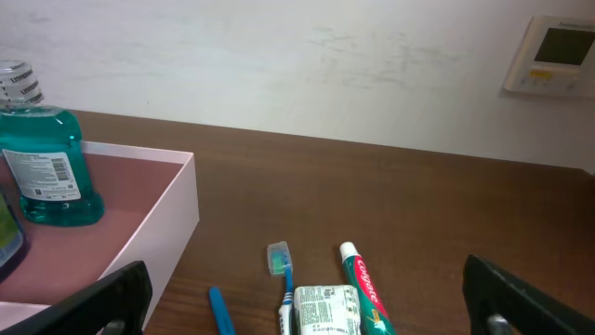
To open up the sideways distance to the red-and-green toothpaste tube, should the arm shift right or left as seen by the wrist camera?
(A) left
(B) right
Answer:
(A)
Suppose this picture is shown in a mirrored, selfie-style preview. Does the blue mouthwash bottle at [40, 129] appear on the right or left side of the red-and-green toothpaste tube?
(A) right
(B) left
Answer:
(A)
Which side should I shove the blue mouthwash bottle at [40, 129] from, right or left, so it slides out of the frame across the more distant side edge?
(A) left
(B) right
Answer:
(A)
